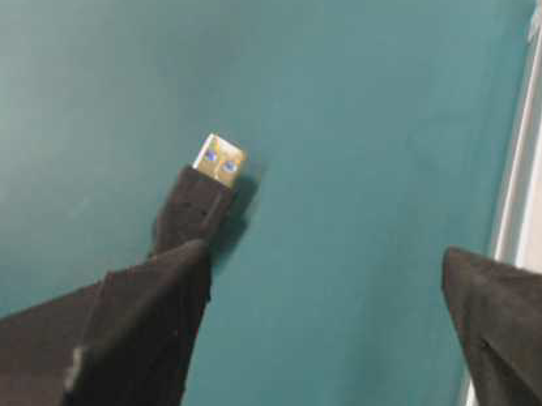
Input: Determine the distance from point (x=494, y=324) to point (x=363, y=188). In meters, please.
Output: About 0.130 m.
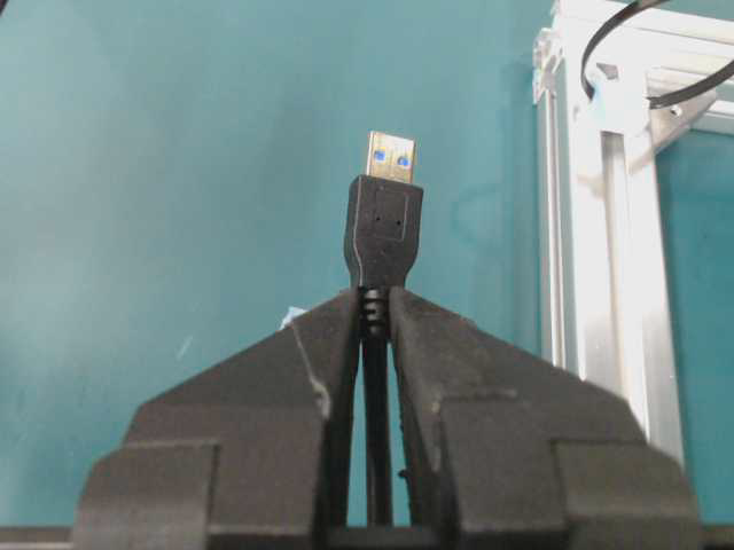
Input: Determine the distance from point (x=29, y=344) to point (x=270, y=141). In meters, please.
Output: About 0.100 m.
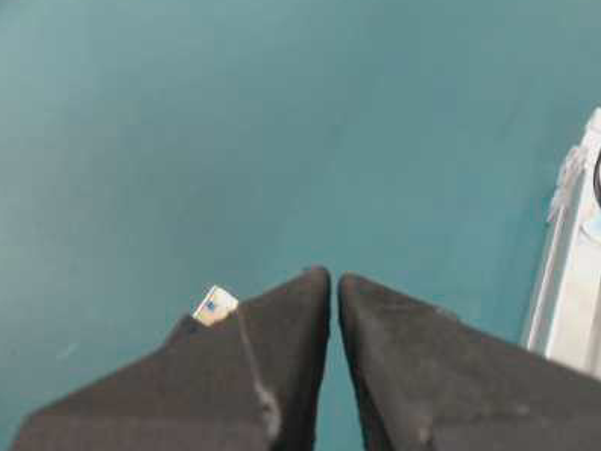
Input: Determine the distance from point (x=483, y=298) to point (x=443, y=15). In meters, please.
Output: About 0.130 m.
